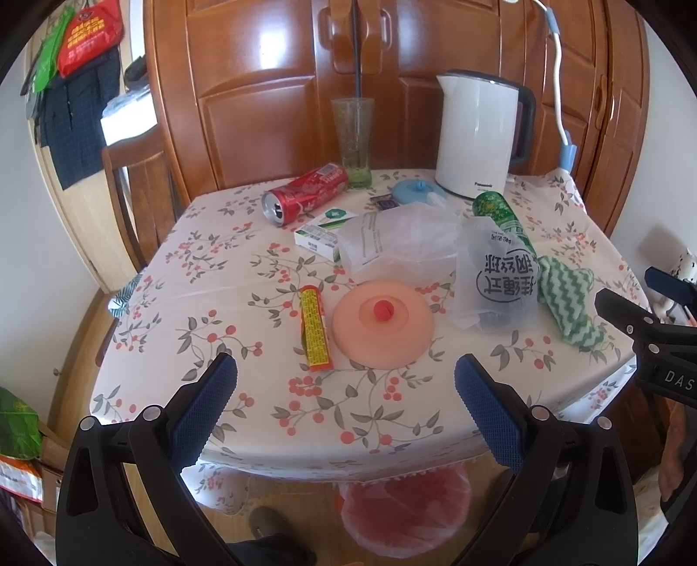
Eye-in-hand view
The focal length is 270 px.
So how far is the red knob at 383,309 from pixel 279,195, in cm? Digits only. -> 22.1
Can you tell how far pixel 423,416 is from the camera, in cm? Digits only. -> 18.5
Judging from the image, how far is pixel 274,150 from the floral cloth at 209,270, in cm? Digits only. -> 29.9
